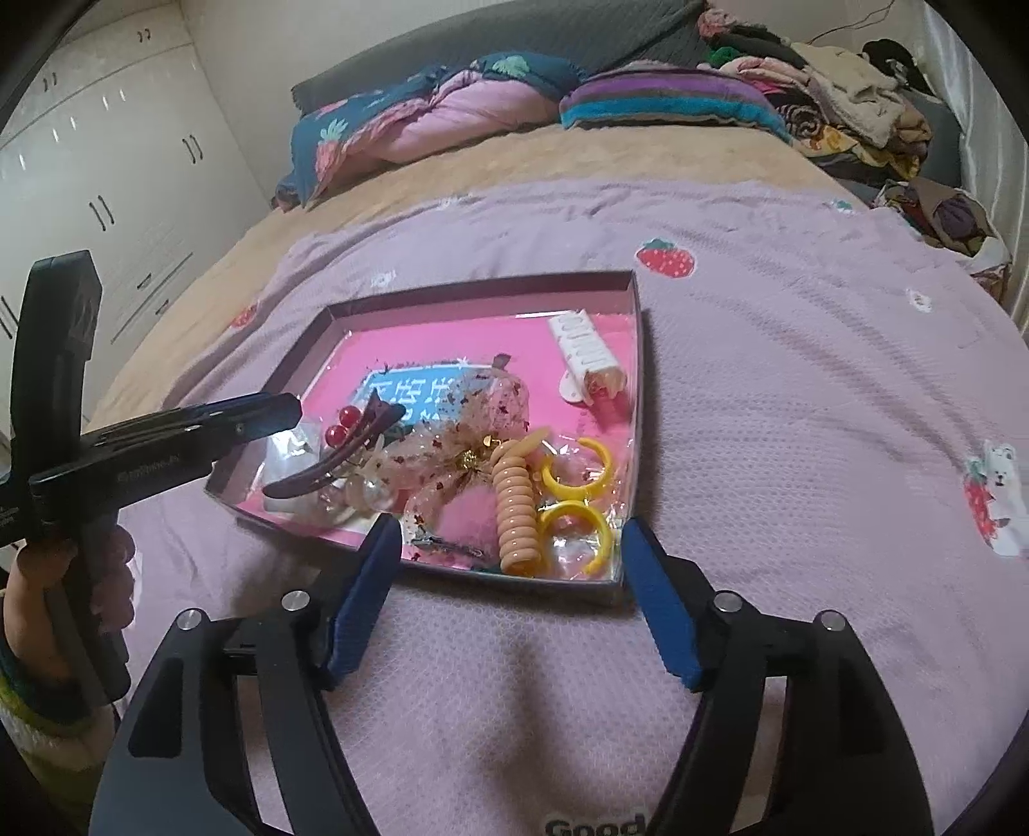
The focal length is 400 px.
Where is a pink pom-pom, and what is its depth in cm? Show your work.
Position in the image: (466, 521)
Opposite edges: (464, 545), (486, 485)
Apparent size = √((486 − 464)² + (545 − 485)²) = 64 px
Physical size ≈ 3.1 cm
Depth = focal length × physical size ÷ apparent size = 400 × 3.1 ÷ 64 = 19.4 cm
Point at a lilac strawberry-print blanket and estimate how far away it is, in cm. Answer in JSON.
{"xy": [830, 370], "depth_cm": 20.3}
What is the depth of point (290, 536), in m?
0.220
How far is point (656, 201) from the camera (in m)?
0.415
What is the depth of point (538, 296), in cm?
30.7
